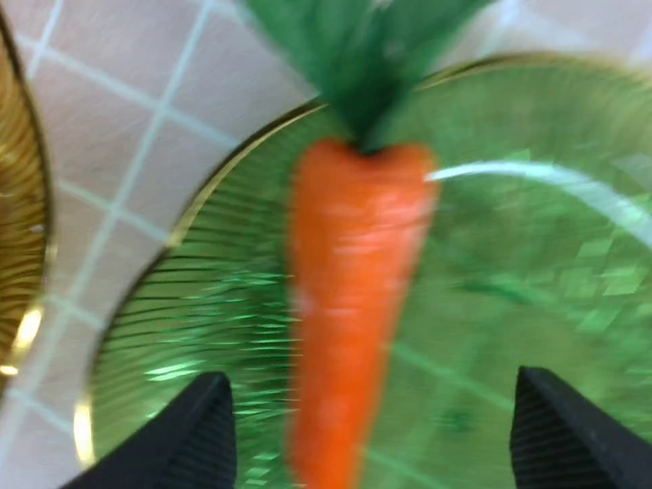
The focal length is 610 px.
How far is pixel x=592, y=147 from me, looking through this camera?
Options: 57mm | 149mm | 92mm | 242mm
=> 242mm
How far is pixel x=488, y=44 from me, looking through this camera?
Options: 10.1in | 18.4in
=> 10.1in
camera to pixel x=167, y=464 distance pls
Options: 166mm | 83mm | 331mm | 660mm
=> 83mm
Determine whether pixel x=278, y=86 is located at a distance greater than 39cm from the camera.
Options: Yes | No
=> No
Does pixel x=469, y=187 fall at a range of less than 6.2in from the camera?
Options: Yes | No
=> No
